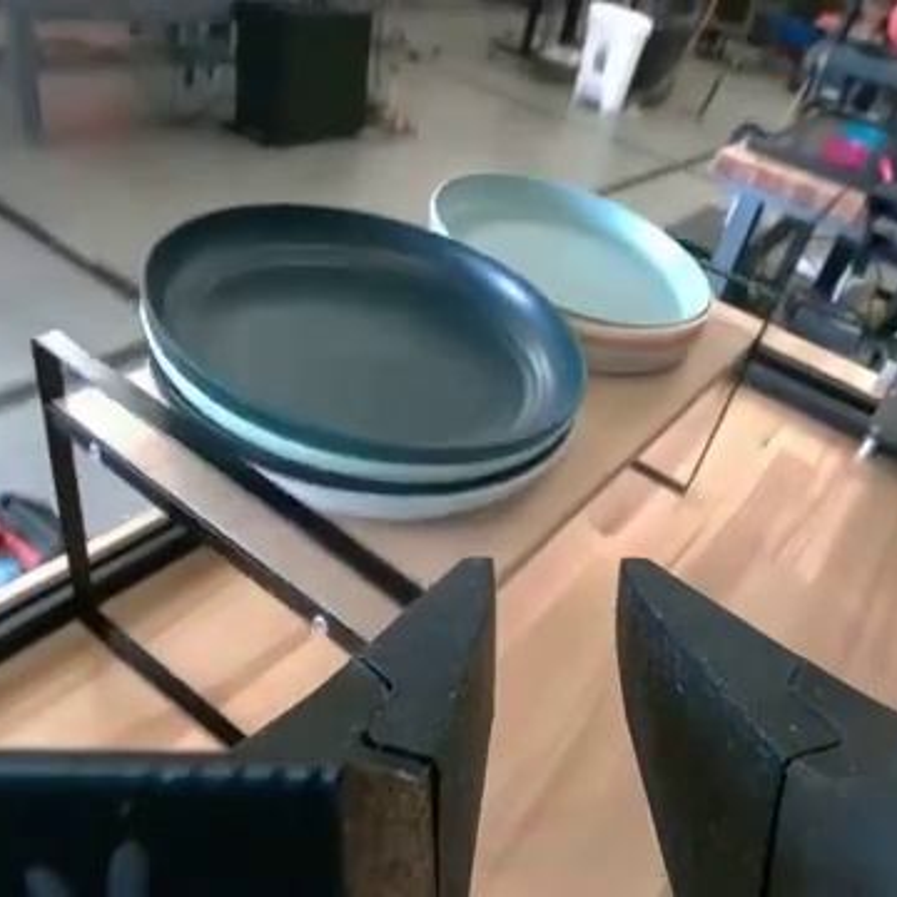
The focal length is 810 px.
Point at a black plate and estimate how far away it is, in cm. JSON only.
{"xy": [342, 325], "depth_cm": 38.6}
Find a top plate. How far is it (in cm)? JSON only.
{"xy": [569, 237], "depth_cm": 56.0}
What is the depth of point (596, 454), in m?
0.404
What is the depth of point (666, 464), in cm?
67.9
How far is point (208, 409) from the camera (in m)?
0.288
